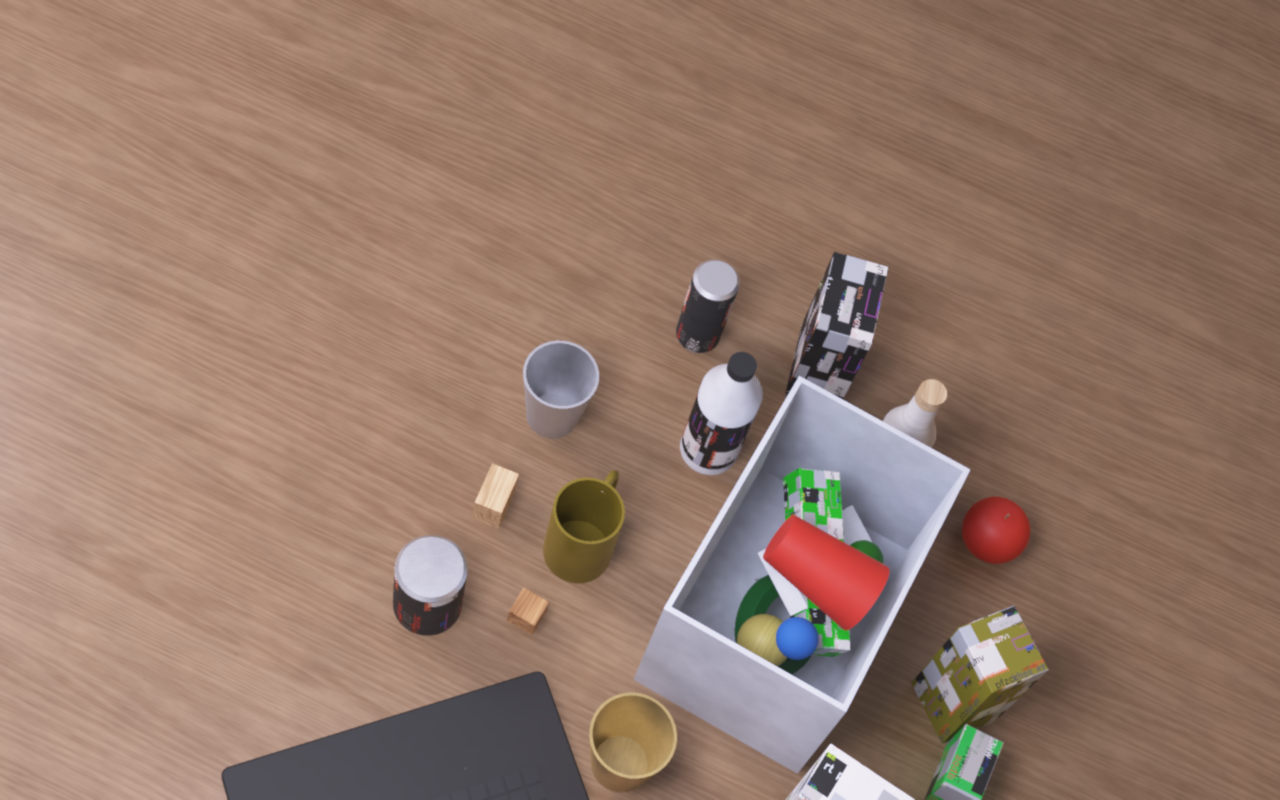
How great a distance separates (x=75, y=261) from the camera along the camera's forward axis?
84.37 inches

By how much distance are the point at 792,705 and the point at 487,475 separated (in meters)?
0.431

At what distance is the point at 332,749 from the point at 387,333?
49.4 centimetres

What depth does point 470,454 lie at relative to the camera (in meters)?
2.104

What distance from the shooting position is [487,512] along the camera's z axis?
2.041 metres

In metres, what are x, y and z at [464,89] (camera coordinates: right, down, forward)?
(-0.217, -0.383, 2.322)

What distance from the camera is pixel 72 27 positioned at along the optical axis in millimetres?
2283

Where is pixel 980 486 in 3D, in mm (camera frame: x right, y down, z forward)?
(394, 100, 2175)

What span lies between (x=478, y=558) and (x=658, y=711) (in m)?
0.282

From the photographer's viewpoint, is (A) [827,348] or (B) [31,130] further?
(B) [31,130]

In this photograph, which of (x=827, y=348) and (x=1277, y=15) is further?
(x=1277, y=15)

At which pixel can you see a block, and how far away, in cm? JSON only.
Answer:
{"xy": [495, 496], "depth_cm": 203.6}

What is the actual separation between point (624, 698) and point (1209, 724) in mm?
673

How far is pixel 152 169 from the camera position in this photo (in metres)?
2.211

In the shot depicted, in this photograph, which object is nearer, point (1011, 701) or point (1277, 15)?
point (1011, 701)

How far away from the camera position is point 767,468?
2.135 meters

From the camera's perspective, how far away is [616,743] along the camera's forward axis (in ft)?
6.479

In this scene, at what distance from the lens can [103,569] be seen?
198.6 cm
